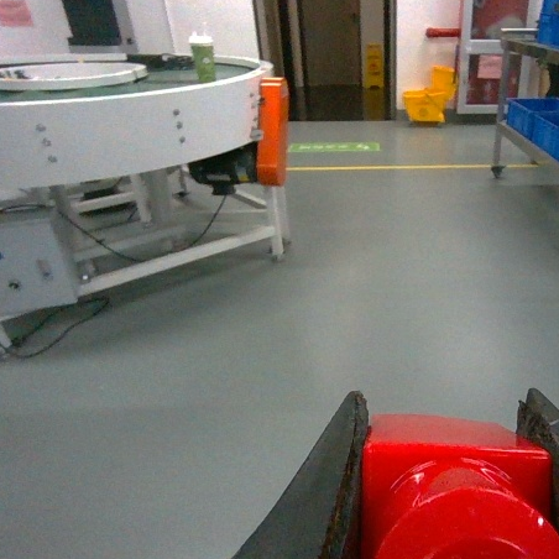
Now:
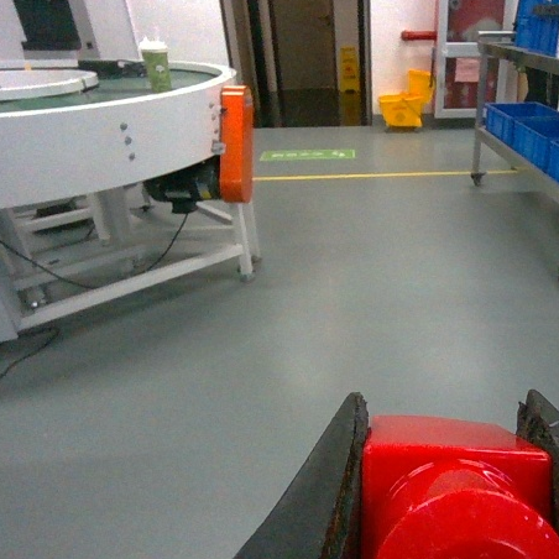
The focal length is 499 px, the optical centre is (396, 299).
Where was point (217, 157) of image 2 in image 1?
[254, 143]
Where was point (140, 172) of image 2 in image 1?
[189, 154]
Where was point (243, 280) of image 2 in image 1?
[274, 260]
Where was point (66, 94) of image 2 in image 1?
[120, 84]
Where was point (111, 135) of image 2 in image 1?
[165, 120]
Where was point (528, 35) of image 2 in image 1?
[550, 32]
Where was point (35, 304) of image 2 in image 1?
[86, 277]
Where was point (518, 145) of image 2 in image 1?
[538, 138]
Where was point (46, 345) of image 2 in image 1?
[97, 313]
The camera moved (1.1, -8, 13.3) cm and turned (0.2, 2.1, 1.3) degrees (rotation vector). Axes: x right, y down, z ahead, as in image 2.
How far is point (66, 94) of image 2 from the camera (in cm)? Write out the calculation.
Match in image 1: (120, 84)
Lens distortion: small
With the camera's turn undone = (120, 84) rotated by (-0.2, -2.1, -1.3) degrees = (91, 88)
Parallax in x = 91 − 66 = 25 px
Pixels from centre = 91 − 396 = -305 px
Depth = (focal length × move right − pixels from centre × move ahead) ÷ parallax = (499 × 1.1 − (-305) × 13.3) ÷ 25 = (548.9 − (-4056.5)) ÷ 25 = 4605.4 ÷ 25 = 184.2 cm
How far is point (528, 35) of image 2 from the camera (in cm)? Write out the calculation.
Match in image 1: (550, 32)
Lens distortion: small
With the camera's turn undone = (550, 32) rotated by (-0.2, -2.1, -1.3) degrees = (524, 34)
Parallax in x = 524 − 528 = -4 px, too small to triangulate
Depth ≈ 272.9 cm
